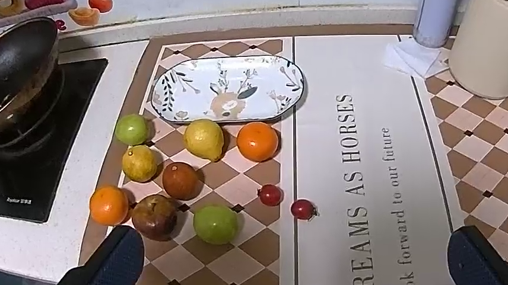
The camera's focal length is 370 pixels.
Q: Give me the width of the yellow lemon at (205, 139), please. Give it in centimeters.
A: 6.7
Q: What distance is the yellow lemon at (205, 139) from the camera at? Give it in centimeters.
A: 53.8
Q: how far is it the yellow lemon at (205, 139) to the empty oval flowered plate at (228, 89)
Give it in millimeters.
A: 141
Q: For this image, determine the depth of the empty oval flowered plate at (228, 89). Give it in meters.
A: 0.649
